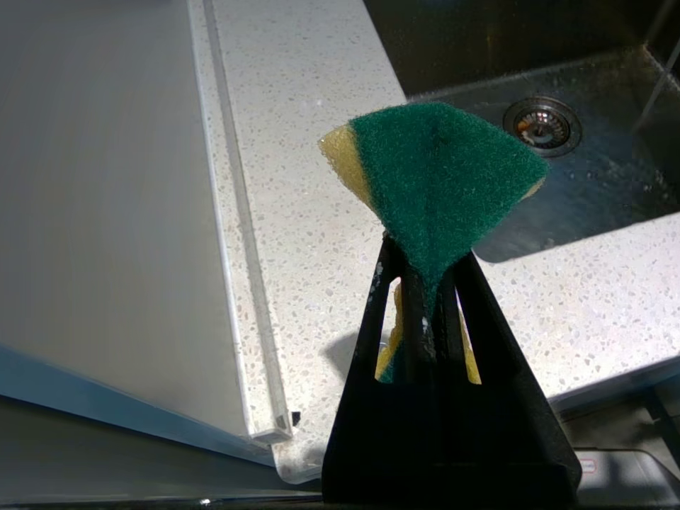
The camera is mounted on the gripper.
- Which is the far one, the surface at (552, 52) or the surface at (389, 83)?
- The surface at (552, 52).
- The surface at (596, 42) and the surface at (315, 66): distance?
- 45.5 cm.
- Work out how far the surface at (552, 52) is from the surface at (279, 338).
- 54.9 cm.
- i need the depth for the surface at (279, 338)
- 24.1 cm.
